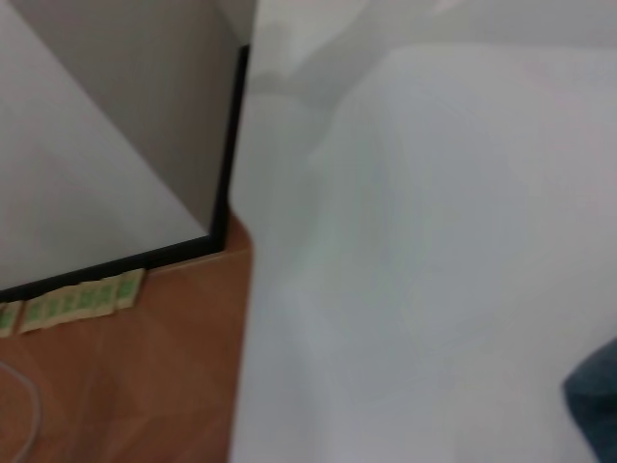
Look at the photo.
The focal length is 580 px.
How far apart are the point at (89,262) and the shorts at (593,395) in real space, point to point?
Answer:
145.0 cm
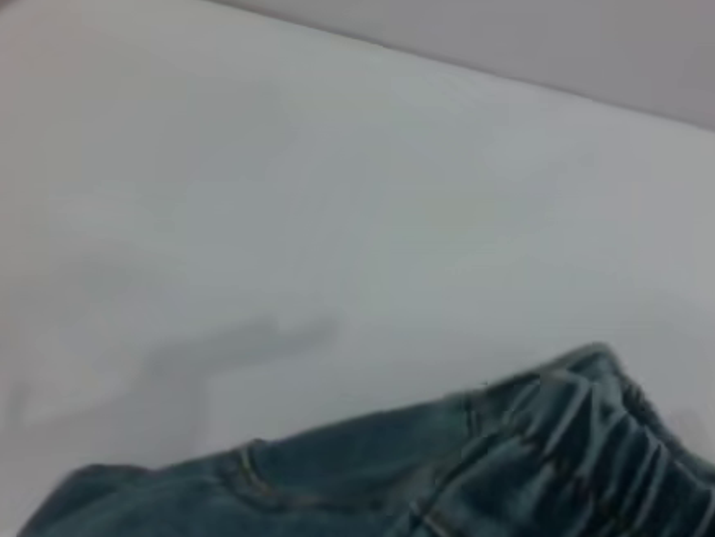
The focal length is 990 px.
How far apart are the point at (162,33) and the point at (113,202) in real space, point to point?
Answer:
15.3 cm
